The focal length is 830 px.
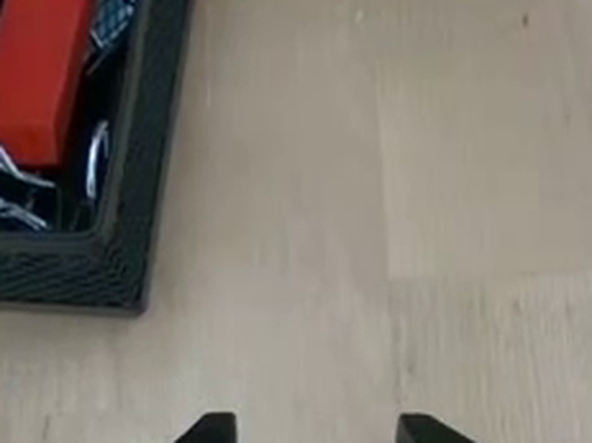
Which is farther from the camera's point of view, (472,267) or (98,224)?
(472,267)

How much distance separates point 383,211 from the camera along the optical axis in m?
0.187

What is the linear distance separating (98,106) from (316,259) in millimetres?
60

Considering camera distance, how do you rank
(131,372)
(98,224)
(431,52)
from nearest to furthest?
(98,224) < (131,372) < (431,52)

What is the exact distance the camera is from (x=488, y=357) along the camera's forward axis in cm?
16.9

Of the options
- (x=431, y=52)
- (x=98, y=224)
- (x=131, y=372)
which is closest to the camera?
(x=98, y=224)

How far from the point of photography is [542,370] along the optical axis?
0.168 m

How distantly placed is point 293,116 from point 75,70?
0.052 metres

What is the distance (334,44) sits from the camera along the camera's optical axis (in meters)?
0.211

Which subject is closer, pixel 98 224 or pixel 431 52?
pixel 98 224

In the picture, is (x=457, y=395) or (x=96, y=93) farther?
(x=96, y=93)

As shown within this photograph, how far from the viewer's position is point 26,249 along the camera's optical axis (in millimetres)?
146

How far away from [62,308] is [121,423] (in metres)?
0.031

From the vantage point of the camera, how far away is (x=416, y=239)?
0.603 feet

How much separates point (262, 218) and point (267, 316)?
0.078ft

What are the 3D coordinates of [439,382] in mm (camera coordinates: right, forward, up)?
(28, 168, -33)

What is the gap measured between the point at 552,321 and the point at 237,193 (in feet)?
0.241

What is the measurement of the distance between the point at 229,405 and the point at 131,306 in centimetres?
3.0

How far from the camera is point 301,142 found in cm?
19.8

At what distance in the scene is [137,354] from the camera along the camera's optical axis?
0.174m

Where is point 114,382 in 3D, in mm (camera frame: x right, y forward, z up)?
(-39, 171, -34)

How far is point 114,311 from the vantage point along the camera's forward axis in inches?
7.06

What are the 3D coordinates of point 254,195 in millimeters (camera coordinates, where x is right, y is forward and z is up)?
(-10, 191, 6)
